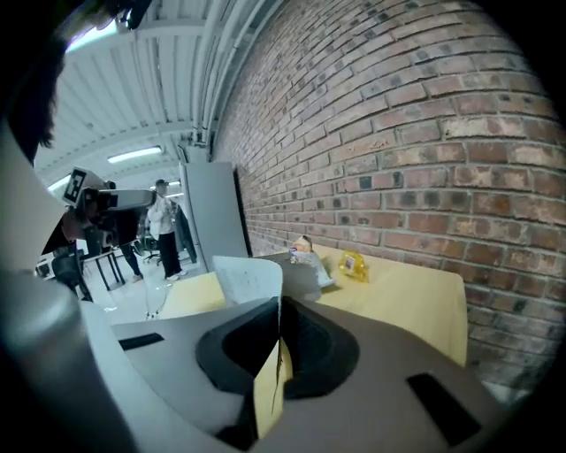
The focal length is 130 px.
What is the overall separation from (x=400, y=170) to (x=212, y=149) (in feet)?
12.31

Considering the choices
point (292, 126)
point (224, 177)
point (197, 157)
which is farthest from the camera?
point (197, 157)

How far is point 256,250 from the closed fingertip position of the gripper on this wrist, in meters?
1.40

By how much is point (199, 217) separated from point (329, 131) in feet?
4.34

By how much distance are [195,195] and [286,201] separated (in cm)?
100.7

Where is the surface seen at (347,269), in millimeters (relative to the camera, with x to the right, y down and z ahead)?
(161, 98, 311)

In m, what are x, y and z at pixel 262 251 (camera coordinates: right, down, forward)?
(-0.208, 0.212, 1.308)

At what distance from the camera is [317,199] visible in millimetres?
568

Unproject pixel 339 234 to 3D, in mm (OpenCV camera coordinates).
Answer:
(227, 18, 518)

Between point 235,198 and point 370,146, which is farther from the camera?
point 235,198

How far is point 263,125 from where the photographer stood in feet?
2.52

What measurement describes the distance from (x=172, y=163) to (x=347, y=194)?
5.02 meters

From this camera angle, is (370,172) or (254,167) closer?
(370,172)

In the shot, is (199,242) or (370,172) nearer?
(370,172)

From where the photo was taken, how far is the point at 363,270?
0.989 feet

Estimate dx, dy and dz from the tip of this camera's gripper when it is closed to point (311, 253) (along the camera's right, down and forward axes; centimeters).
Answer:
(7.9, 0.6, 22.6)

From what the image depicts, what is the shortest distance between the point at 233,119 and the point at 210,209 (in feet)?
3.55

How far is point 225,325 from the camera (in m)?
0.06

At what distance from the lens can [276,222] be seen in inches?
36.68

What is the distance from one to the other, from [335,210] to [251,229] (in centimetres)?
107.6

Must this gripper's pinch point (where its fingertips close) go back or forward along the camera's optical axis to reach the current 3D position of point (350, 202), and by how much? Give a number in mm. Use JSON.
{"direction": "forward", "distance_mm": 337}

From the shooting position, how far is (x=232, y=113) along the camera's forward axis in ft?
4.10

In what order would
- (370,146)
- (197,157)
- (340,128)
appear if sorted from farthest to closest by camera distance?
(197,157)
(340,128)
(370,146)

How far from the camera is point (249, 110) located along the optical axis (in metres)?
0.88

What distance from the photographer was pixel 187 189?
1134 millimetres

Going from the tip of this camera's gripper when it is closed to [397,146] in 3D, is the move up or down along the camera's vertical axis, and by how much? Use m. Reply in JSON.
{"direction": "up", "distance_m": 0.285}

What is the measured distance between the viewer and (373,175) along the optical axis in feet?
1.15
